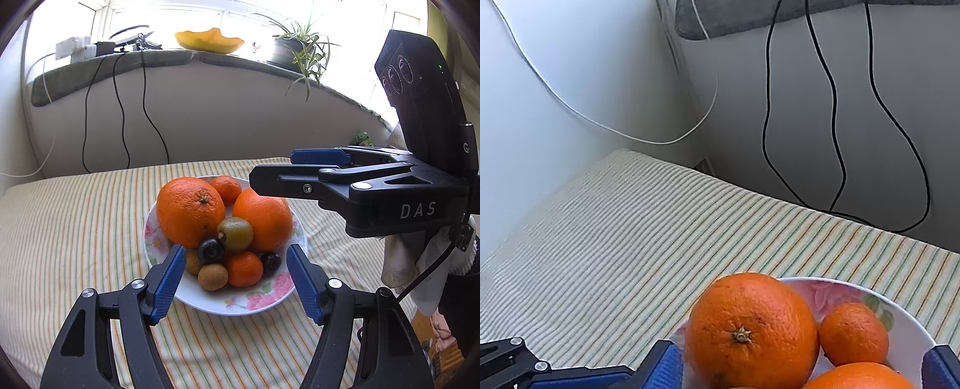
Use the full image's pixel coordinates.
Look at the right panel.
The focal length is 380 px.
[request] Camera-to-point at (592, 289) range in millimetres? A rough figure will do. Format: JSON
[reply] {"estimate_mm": 332}
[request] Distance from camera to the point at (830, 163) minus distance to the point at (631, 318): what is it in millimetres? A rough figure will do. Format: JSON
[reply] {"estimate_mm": 186}
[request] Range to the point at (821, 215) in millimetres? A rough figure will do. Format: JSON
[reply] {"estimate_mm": 317}
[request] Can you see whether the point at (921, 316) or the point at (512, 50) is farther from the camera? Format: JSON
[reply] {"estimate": "point at (512, 50)"}
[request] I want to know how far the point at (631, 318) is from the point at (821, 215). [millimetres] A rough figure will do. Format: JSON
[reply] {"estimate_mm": 182}
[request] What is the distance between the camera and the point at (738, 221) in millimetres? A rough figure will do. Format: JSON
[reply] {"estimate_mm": 341}
